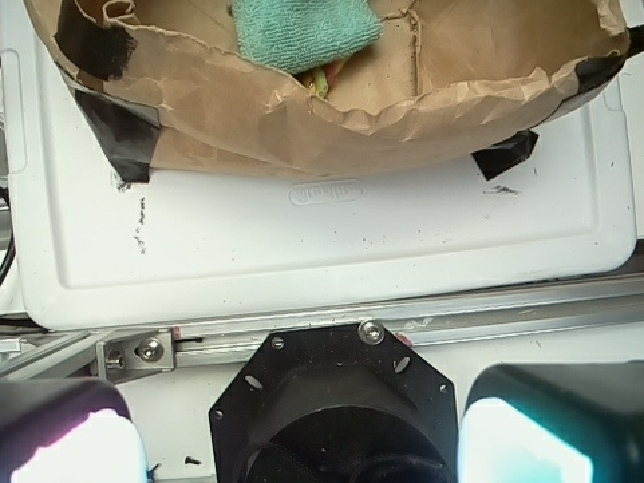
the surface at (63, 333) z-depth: 11.3 inches
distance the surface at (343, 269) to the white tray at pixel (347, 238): 0.8 inches
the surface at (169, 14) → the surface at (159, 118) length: 5.4 inches
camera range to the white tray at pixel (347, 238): 11.6 inches
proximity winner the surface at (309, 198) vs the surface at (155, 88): the surface at (155, 88)
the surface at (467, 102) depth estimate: 6.8 inches
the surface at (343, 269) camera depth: 11.5 inches
